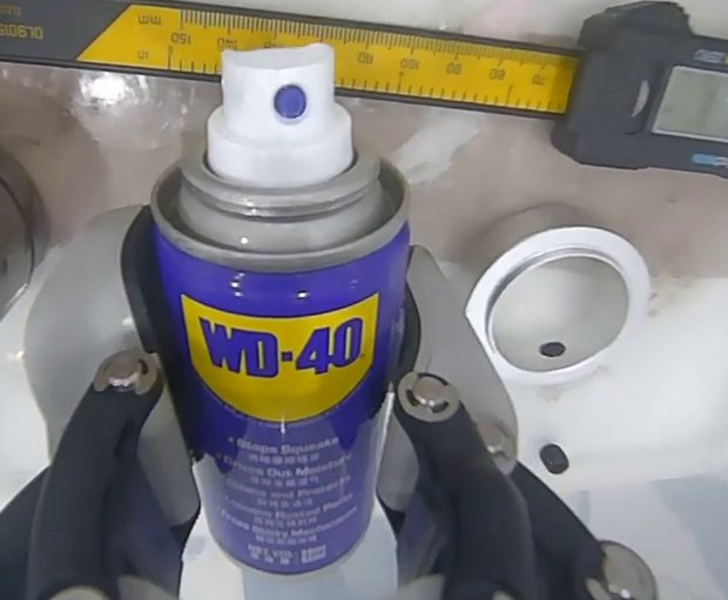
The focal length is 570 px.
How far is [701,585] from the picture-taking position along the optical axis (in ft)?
0.604

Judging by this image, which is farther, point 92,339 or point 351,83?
point 351,83

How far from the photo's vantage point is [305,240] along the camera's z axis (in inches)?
3.39

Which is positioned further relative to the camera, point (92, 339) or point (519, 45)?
point (519, 45)

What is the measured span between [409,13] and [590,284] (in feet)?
0.303

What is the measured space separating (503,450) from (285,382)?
36 mm

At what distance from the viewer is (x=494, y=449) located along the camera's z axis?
0.093 meters

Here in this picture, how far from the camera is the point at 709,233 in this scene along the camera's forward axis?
16.8 centimetres

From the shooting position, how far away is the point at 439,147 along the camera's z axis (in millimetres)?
141

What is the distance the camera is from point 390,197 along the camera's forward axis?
97 millimetres

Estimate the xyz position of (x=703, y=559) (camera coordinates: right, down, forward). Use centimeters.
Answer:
(10.7, 8.1, 19.3)

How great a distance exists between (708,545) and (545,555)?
150 millimetres

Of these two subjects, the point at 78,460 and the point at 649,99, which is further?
the point at 649,99

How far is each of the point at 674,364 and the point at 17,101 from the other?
204mm

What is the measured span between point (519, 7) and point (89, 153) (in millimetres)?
106

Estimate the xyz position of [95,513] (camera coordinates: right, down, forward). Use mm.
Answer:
(-36, 29, 73)

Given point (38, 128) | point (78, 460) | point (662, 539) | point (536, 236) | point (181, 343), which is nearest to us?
point (78, 460)

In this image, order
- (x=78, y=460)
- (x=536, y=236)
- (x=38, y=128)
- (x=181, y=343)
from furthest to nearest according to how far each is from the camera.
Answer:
(x=536, y=236)
(x=38, y=128)
(x=181, y=343)
(x=78, y=460)

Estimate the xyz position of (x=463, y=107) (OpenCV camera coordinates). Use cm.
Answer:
(2.3, -4.4, 13.0)

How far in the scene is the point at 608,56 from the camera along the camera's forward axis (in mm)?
121

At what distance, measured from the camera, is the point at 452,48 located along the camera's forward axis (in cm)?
12.3

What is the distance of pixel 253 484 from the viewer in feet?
0.370

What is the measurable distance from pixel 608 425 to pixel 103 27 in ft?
0.629
